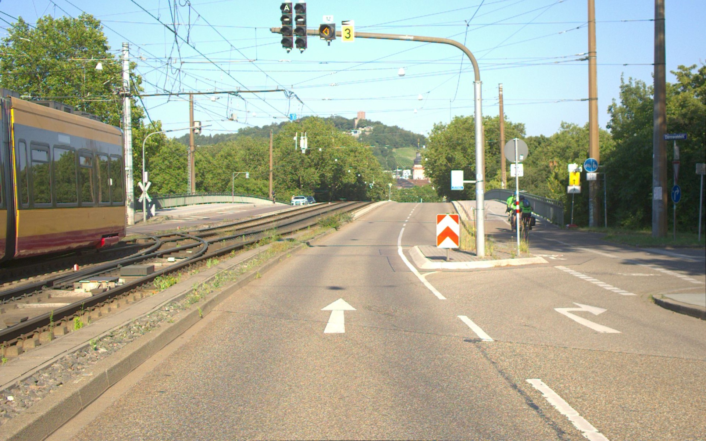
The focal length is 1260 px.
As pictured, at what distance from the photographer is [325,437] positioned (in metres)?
8.11

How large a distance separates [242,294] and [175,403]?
10.3m

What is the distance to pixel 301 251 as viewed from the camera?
34.7 m

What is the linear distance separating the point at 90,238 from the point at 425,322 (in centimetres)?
1448

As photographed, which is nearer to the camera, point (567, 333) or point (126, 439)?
point (126, 439)

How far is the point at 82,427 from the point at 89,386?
30.6 inches

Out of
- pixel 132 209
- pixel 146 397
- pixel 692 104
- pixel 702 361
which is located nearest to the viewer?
pixel 146 397

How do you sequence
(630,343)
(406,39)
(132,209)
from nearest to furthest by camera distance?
(630,343) → (406,39) → (132,209)

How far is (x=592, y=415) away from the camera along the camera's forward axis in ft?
29.5

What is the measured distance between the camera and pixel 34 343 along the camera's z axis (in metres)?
12.9

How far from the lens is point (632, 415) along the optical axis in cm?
907

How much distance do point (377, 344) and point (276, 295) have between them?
22.1ft

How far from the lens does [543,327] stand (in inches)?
588

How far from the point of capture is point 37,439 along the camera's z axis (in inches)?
297

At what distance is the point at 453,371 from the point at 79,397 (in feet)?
12.3

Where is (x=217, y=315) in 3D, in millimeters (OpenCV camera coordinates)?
(-1739, 1294, 16448)

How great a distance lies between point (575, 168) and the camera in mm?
59063

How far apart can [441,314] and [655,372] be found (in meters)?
5.77

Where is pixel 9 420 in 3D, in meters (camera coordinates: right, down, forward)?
(-2.14, 1.27, 7.90)

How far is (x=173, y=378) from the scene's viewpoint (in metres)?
10.7

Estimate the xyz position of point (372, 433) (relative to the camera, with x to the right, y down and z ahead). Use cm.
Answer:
(14, 140, 820)

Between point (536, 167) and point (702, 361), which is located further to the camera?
point (536, 167)

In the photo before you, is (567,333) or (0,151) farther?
(0,151)
